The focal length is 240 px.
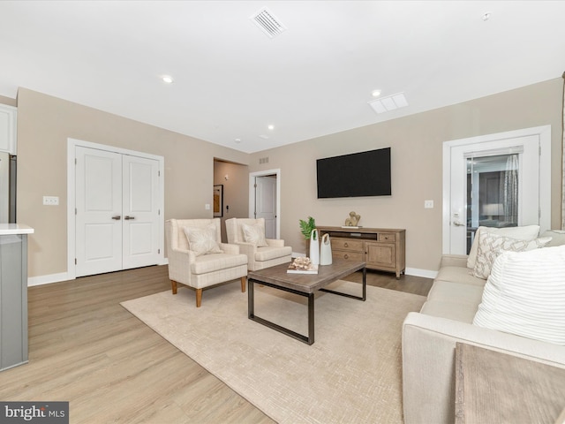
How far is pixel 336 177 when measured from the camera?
4621 millimetres

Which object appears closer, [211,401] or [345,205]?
[211,401]

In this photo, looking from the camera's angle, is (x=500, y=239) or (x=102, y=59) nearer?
(x=500, y=239)

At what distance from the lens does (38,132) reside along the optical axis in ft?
10.7

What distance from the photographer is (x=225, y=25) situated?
2045 millimetres

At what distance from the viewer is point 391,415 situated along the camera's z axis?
1194 mm

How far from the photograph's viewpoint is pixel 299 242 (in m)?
5.33

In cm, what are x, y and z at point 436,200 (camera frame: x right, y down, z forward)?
(230, -17, 365)

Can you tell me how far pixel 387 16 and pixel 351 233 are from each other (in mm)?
2986

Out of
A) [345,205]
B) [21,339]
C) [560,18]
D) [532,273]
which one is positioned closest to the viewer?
[532,273]

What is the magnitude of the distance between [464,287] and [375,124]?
313cm

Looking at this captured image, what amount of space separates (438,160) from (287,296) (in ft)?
9.73

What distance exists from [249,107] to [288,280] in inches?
108

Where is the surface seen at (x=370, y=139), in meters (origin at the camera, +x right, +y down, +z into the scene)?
(1.55, -1.28, 4.29)

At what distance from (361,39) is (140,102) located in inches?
119

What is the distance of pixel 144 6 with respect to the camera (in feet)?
6.15

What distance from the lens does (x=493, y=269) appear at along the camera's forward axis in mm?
1066

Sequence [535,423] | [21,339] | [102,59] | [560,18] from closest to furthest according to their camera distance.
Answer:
[535,423]
[21,339]
[560,18]
[102,59]

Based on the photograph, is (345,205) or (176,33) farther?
(345,205)

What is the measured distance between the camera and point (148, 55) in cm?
243

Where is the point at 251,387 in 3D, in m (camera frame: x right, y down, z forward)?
(-0.18, 1.00, 1.40)

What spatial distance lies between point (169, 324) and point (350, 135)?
4.08 m

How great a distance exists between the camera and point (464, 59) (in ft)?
8.11
